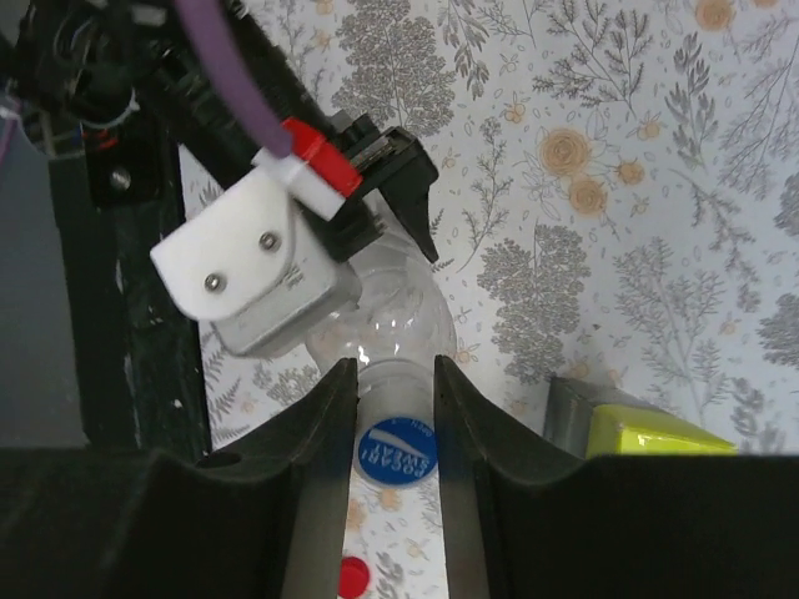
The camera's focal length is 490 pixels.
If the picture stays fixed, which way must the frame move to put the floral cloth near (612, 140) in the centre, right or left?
right

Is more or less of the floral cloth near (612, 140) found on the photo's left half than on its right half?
less

